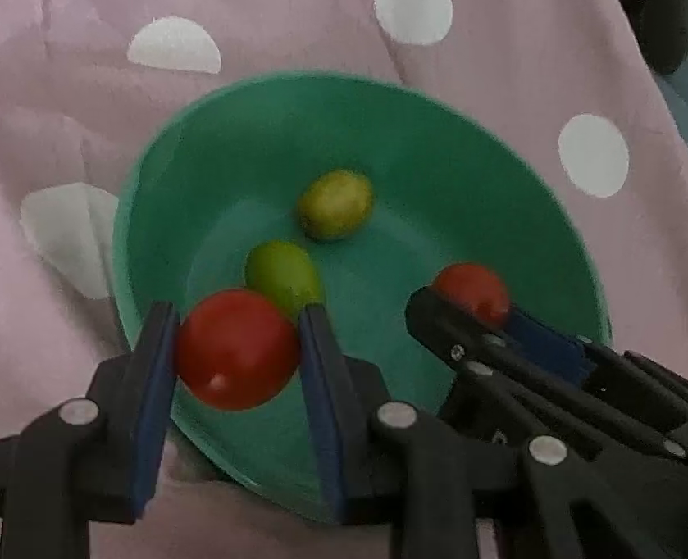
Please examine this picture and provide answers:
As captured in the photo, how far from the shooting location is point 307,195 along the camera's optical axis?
25.9 cm

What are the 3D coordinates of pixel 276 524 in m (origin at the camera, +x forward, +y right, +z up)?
(0.160, -0.019, -0.086)

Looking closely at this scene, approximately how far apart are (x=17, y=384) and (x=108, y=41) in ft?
0.815

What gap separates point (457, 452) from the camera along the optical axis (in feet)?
0.253

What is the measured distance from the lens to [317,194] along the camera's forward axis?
25.6 cm

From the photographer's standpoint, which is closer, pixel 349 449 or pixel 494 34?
pixel 349 449

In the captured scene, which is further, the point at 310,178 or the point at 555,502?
the point at 310,178

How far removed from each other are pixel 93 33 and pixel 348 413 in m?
0.330

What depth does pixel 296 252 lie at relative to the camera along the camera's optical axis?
0.228 meters

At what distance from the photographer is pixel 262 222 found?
26.4 cm

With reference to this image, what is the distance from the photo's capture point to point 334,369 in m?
0.099

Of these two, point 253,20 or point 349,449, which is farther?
point 253,20

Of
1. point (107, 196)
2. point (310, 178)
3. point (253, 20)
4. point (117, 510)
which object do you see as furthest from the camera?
point (253, 20)

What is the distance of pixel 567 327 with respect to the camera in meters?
0.222

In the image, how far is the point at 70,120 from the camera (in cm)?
23.7

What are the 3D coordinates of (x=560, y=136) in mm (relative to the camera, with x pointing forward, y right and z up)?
(378, 184, 108)

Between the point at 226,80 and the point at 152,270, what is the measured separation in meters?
0.184

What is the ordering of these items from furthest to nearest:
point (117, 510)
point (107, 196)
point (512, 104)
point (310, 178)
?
1. point (512, 104)
2. point (310, 178)
3. point (107, 196)
4. point (117, 510)

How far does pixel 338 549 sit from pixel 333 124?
0.200 metres

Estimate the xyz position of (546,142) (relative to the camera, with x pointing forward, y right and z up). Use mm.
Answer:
(378, 169, 103)

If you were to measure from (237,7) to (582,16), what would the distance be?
301 mm

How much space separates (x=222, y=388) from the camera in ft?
0.357
